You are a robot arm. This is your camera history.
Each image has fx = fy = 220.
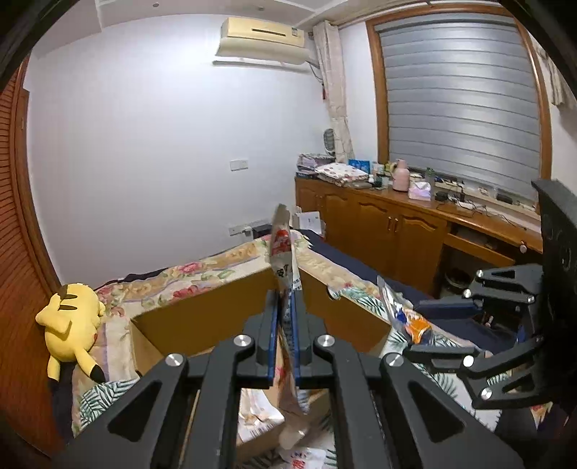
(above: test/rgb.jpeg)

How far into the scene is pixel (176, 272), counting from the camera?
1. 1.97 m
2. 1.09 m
2
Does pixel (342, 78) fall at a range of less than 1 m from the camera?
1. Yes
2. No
2
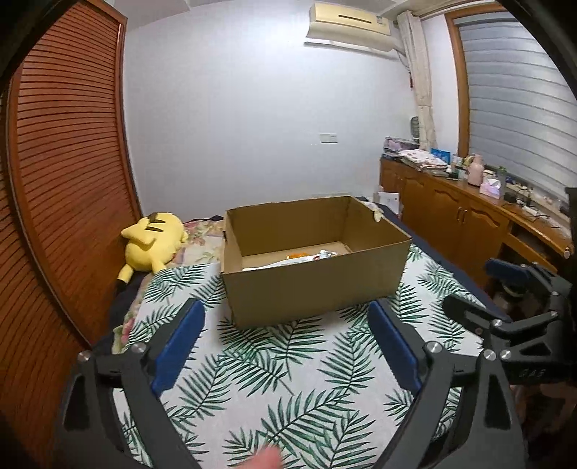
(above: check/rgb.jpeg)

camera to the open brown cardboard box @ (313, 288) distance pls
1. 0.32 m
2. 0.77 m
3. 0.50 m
1
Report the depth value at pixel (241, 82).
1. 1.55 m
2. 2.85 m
1
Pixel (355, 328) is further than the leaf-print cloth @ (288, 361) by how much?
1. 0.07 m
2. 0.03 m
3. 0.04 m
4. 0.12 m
3
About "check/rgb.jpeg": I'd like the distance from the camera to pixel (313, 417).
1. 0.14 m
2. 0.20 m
2
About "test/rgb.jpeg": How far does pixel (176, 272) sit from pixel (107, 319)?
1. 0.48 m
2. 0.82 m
1
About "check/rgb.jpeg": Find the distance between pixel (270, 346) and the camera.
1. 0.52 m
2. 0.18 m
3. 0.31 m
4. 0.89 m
3
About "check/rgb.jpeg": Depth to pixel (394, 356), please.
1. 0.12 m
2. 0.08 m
2
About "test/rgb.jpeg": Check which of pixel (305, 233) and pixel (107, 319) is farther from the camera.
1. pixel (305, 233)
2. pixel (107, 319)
1
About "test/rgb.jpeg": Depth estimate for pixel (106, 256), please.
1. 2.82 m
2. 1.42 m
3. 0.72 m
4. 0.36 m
2
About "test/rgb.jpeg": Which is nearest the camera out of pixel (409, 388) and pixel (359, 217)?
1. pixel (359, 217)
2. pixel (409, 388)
2
